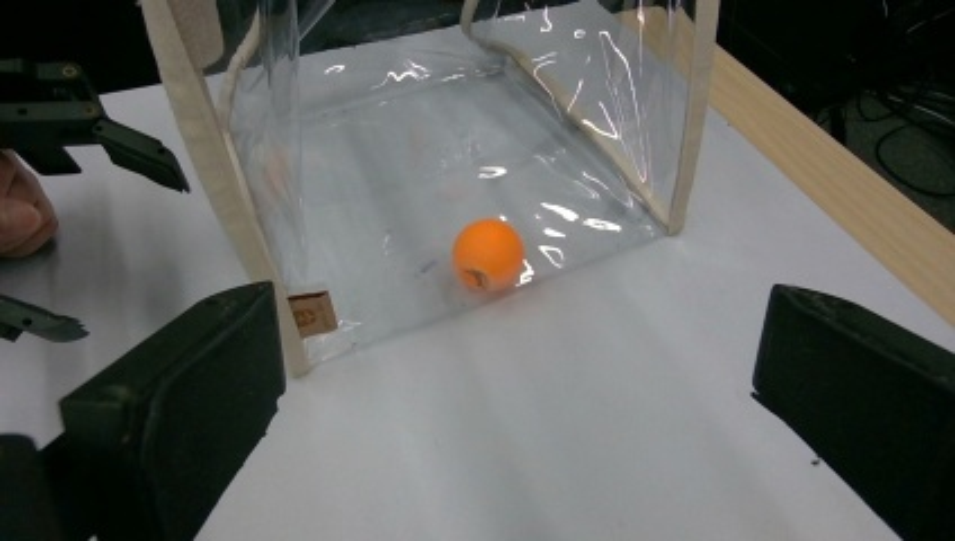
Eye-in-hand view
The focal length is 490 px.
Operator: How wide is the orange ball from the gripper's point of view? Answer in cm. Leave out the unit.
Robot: 3.9
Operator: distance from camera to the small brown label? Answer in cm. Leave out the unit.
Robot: 22.1
